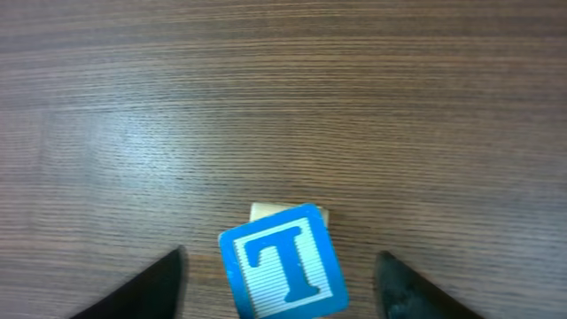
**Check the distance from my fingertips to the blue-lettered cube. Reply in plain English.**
I estimate 0.023 m.

